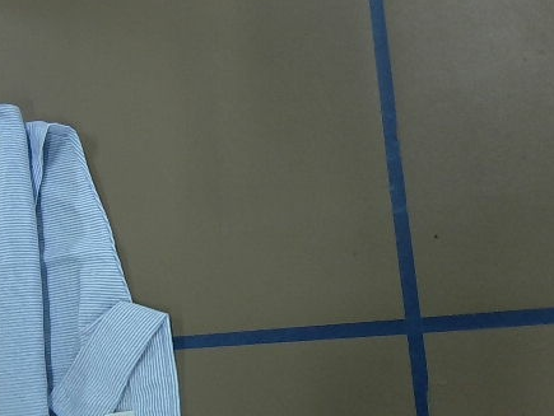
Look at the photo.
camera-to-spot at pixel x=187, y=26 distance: 489 millimetres.
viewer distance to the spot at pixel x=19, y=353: 454 millimetres.
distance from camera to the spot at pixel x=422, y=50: 425 millimetres.
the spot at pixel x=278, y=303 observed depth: 420 millimetres.
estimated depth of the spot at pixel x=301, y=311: 414 millimetres.
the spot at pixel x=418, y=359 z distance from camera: 385 millimetres.
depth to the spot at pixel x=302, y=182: 432 millimetres.
